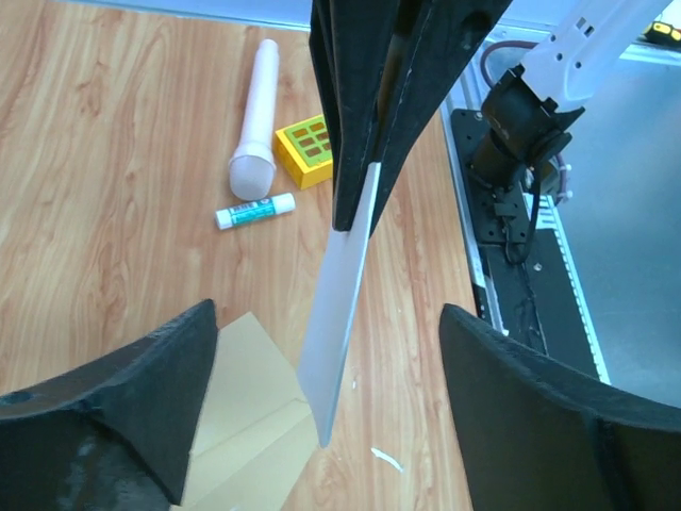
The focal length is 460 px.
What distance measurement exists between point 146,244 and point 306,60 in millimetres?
330

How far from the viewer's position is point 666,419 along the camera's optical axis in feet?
0.21

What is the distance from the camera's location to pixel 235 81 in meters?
0.57

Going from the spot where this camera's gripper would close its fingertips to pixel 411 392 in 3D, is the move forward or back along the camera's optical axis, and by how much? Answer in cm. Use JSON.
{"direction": "forward", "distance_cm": 29.0}

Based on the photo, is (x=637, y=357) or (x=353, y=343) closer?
(x=353, y=343)

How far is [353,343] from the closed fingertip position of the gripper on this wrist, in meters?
0.31

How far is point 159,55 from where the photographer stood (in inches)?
22.31

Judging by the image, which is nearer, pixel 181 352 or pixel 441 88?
pixel 181 352

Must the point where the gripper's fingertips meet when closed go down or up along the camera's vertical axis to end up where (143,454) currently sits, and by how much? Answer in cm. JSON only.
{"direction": "down", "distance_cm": 2.0}

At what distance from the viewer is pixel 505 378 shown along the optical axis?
0.09 m

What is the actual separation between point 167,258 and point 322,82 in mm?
330

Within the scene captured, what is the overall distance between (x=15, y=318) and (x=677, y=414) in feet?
1.56

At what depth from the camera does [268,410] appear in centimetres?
40.6

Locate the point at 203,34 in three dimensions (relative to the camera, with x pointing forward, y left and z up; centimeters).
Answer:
(59.8, 17.9, 28.9)

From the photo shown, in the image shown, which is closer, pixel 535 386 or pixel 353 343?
pixel 535 386

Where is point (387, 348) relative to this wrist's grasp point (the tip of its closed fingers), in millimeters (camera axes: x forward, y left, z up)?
(305, -51, -73)

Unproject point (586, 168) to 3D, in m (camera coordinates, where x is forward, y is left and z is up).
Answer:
(0.620, -0.330, 0.116)

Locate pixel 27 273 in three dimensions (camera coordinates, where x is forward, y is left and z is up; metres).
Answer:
(0.418, 0.292, -0.016)

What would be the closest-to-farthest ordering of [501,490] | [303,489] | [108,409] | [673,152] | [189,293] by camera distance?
1. [108,409]
2. [501,490]
3. [303,489]
4. [189,293]
5. [673,152]

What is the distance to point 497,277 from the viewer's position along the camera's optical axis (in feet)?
1.69

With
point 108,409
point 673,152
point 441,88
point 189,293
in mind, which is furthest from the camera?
point 673,152

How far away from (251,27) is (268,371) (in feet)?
1.51

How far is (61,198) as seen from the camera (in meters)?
0.46

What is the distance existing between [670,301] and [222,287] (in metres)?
0.52

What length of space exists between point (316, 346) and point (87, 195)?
38.5 centimetres

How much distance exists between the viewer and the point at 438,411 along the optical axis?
0.44 m

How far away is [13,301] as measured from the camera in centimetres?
40.4
